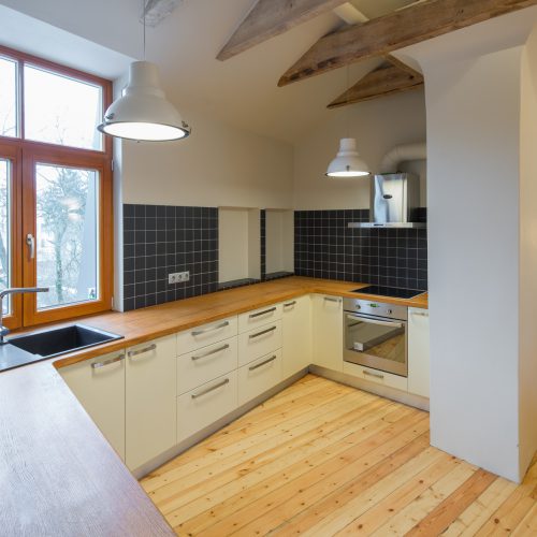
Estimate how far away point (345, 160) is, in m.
2.832
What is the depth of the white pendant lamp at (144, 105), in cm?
145.0
